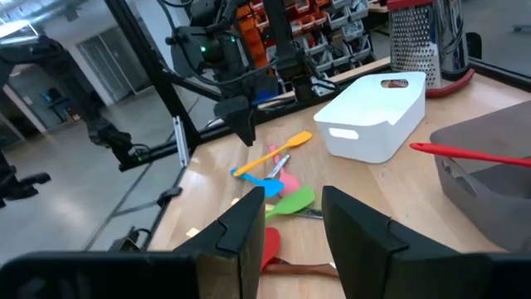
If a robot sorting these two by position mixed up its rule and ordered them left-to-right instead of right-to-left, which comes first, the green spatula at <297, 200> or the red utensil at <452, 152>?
the green spatula
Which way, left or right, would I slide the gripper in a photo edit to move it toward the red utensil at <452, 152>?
right
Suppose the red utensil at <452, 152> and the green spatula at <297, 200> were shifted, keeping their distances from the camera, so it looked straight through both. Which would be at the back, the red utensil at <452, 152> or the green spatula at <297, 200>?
the green spatula
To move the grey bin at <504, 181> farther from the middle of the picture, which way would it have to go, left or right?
right
